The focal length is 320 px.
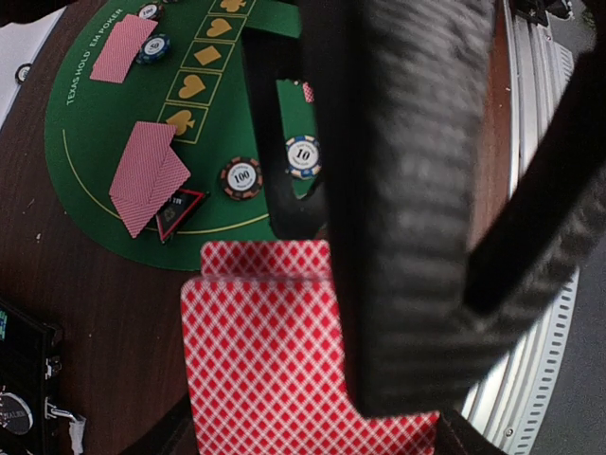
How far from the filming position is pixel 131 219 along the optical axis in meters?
0.287

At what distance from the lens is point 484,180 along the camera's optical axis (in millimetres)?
306

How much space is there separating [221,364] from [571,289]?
1.321 feet

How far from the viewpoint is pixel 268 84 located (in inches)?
3.99

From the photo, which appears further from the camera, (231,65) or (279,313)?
(231,65)

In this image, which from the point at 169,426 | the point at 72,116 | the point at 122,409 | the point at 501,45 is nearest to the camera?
the point at 169,426

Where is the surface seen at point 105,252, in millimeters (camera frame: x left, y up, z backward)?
(220, -16, -293)

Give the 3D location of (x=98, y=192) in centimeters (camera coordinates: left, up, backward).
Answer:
(23.6, 4.9, -29.7)

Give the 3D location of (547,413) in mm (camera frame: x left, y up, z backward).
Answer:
(-291, -217, -276)

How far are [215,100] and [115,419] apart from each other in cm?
37.3

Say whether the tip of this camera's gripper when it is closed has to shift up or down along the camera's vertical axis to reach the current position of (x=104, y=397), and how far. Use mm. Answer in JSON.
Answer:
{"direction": "down", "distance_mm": 128}

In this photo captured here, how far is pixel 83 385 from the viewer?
27.7 centimetres

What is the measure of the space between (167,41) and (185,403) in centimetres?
38.6

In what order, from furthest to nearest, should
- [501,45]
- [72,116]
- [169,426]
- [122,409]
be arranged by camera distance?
[501,45], [72,116], [122,409], [169,426]

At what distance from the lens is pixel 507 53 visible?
0.327 m

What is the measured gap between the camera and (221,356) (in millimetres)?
69

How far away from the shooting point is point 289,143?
291 mm

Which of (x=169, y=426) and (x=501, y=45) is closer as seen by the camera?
(x=169, y=426)

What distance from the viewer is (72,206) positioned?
0.968 feet

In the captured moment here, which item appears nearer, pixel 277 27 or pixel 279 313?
pixel 279 313

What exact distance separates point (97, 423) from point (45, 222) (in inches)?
9.75

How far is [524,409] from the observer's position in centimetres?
27.7

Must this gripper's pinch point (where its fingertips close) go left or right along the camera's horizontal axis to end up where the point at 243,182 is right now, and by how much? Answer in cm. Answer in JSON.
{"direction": "left", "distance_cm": 6.3}

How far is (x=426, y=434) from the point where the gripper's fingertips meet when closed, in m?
0.038

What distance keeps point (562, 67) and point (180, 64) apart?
1.742 feet

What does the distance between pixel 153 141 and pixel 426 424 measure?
332mm

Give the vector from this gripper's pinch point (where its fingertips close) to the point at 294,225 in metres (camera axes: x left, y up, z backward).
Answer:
(0.007, 0.057, -0.020)
